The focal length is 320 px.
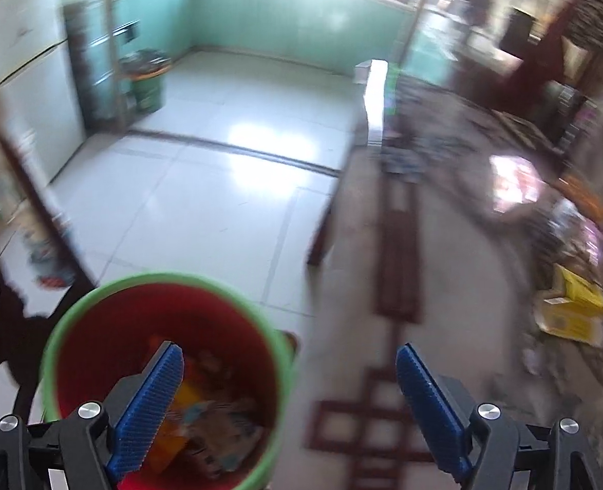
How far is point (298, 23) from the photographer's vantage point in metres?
2.038

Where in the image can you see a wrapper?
[223,437]

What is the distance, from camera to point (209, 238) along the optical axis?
1135 mm

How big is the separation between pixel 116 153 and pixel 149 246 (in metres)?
0.640

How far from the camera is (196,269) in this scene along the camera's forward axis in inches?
41.30

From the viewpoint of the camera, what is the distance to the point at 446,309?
0.248 meters

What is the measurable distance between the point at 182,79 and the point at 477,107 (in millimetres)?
1959

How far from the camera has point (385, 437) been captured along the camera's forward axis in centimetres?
17.7

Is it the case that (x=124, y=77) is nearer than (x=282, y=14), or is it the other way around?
(x=124, y=77)

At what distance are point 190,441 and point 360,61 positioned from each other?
2648 mm

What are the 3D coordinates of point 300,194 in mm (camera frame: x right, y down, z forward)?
(-5, -217, 1360)

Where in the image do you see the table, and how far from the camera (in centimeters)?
(393, 458), 16.8 centimeters

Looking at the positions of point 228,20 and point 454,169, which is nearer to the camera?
point 454,169

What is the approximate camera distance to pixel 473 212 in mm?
340

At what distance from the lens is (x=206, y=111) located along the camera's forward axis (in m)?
1.652

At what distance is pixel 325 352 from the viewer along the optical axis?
0.727ft

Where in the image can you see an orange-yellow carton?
[182, 394]

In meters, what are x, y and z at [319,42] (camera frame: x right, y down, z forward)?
(0.154, -1.618, 2.148)

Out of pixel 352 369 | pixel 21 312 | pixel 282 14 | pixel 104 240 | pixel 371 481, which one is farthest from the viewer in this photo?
pixel 282 14

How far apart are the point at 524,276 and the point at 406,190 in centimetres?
17.5
